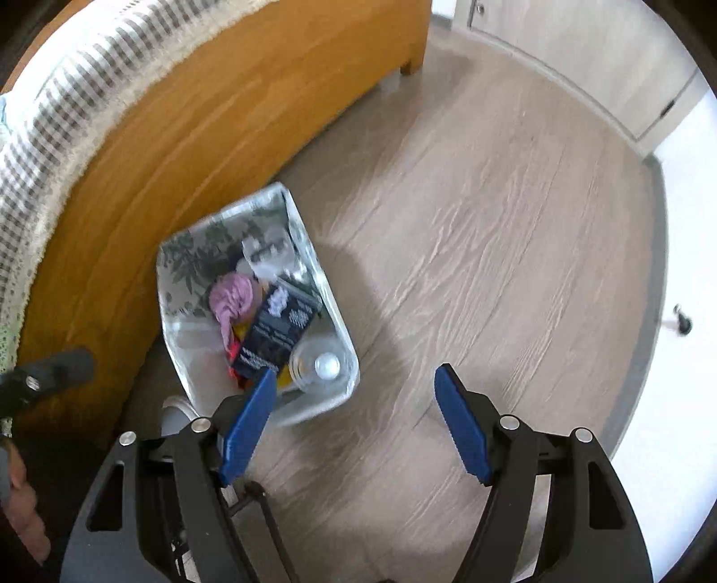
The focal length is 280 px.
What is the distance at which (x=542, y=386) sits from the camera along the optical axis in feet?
1.371

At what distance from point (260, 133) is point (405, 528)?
727 millimetres

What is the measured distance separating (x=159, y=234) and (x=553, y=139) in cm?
93.7

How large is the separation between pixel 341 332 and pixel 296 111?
1.262ft

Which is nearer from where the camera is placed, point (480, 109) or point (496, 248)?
point (496, 248)

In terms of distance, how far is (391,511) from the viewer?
0.382m

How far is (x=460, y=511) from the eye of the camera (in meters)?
0.372

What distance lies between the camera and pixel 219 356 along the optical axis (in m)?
0.345

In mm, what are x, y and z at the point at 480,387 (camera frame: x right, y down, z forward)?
(218, 158, 429)

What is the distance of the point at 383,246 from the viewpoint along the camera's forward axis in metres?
0.492

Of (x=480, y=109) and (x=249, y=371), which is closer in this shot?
(x=249, y=371)

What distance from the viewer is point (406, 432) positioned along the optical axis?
16.48 inches

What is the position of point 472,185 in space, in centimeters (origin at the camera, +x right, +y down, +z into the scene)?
(24.6, -23.3, 51.0)

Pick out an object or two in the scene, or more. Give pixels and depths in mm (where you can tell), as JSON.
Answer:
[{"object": "checked cover", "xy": [68, 90]}, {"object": "dark blue carton", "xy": [275, 332], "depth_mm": 285}, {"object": "clear-lined trash bin", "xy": [178, 268]}, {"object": "pink cloth", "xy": [230, 293], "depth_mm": 362}, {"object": "small door stop", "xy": [682, 320]}, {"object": "clear plastic bottle", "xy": [322, 363]}]

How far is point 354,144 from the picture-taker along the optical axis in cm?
53.9

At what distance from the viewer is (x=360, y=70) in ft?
1.404

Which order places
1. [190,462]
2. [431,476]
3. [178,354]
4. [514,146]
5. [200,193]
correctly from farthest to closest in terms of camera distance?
[514,146] → [431,476] → [200,193] → [178,354] → [190,462]

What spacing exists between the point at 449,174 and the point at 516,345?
1.212ft
